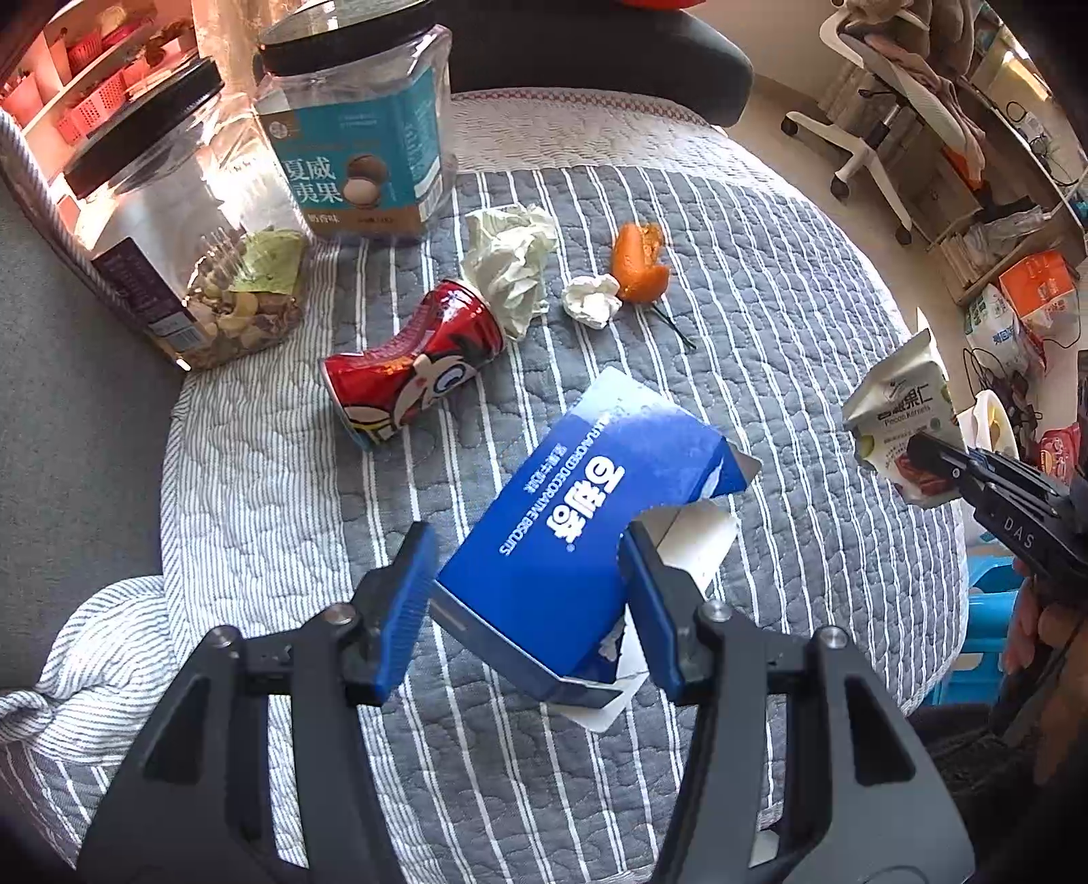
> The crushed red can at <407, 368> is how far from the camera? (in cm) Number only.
16.8
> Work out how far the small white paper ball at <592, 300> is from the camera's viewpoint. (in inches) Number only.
9.2
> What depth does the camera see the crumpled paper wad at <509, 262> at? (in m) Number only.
0.171
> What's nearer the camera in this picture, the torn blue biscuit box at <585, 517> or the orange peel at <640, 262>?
torn blue biscuit box
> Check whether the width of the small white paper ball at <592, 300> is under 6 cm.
Yes
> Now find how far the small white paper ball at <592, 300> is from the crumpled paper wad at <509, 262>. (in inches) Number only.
3.1
